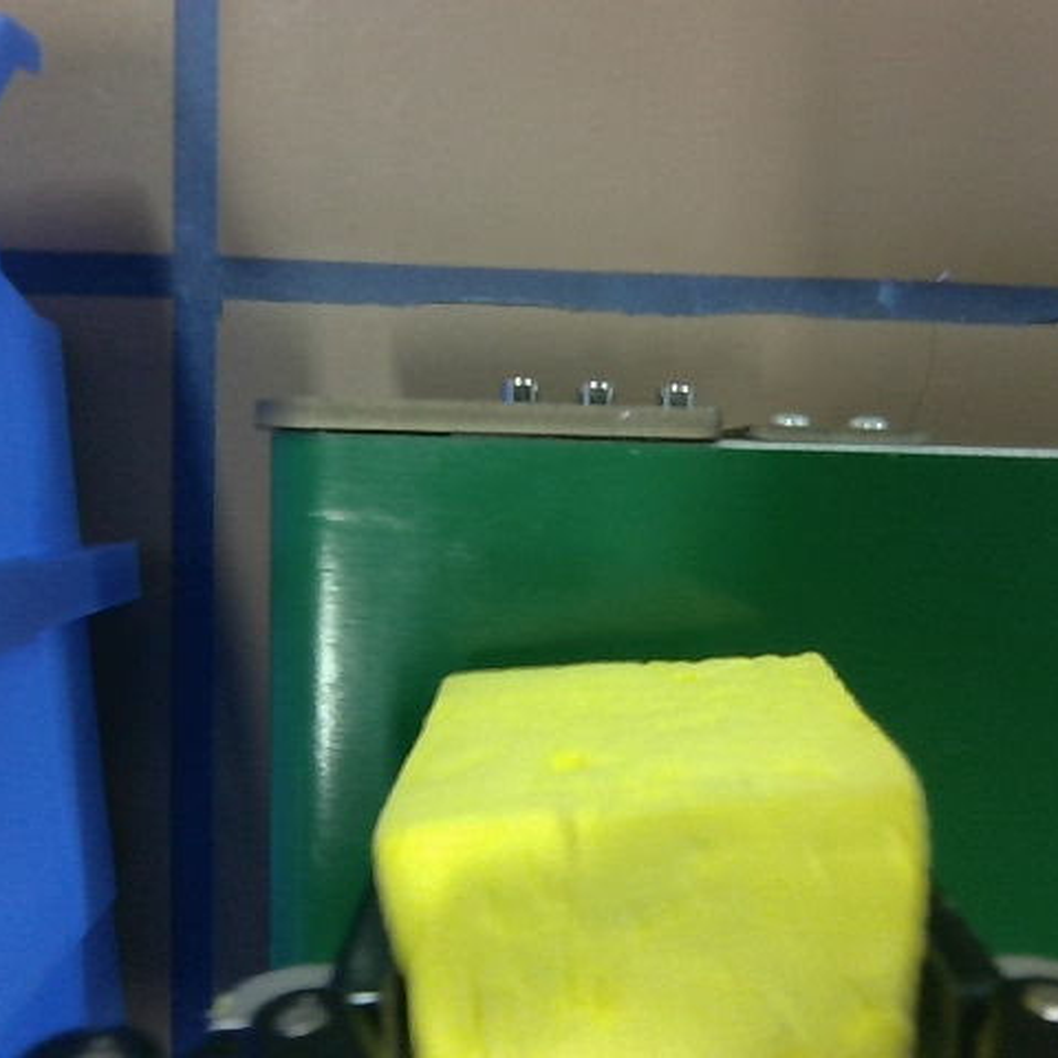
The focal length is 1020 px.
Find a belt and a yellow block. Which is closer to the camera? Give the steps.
Belt: at (1041, 620), depth: about 18.6 cm
Yellow block: at (655, 860), depth: about 12.2 cm
Comparison: 12.2 < 18.6
Answer: yellow block
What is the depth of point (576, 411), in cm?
18.0
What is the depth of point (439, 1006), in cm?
12.2
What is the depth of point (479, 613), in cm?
17.9
